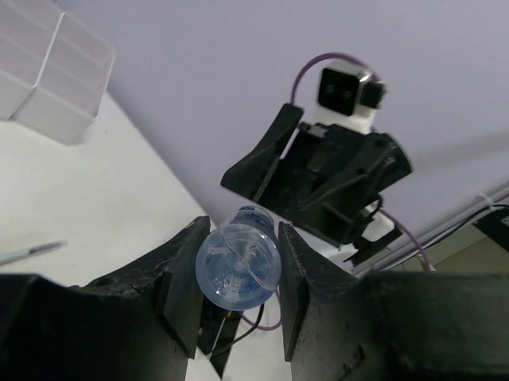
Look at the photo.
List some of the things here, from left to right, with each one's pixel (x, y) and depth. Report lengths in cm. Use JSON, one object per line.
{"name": "silver pen", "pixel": [5, 258], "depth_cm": 32.6}
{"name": "clear plastic container", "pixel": [29, 28], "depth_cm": 44.3}

